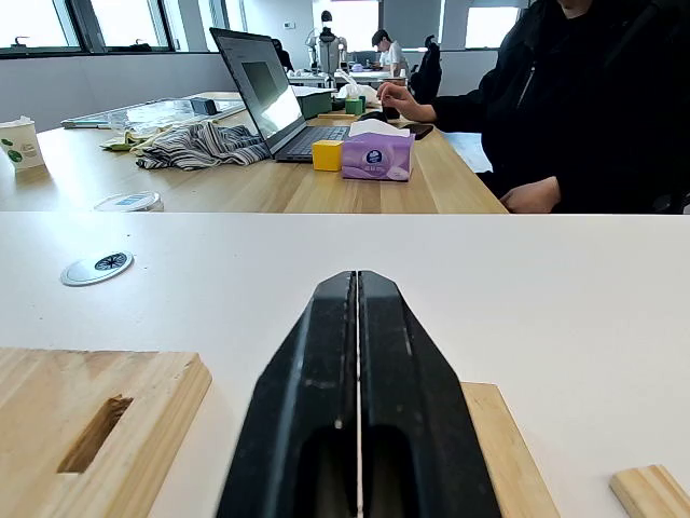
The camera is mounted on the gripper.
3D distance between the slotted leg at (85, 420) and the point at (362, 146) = 19.8 inches
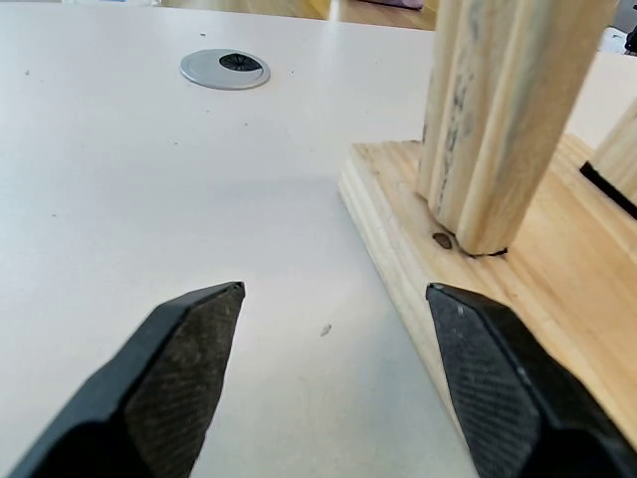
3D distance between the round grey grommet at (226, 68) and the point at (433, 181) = 7.1 inches
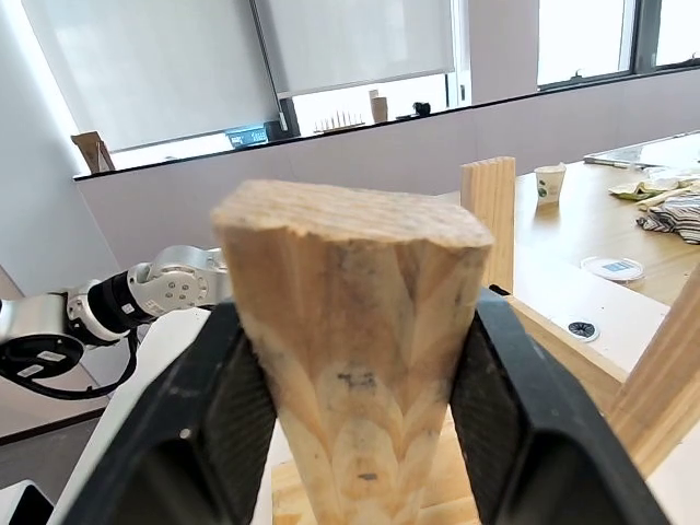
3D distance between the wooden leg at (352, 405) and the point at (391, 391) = 0.4 inches
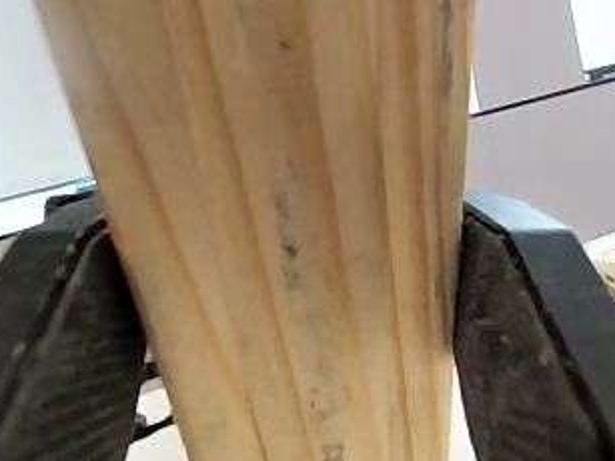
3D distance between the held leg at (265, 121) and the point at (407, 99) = 0.6 inches
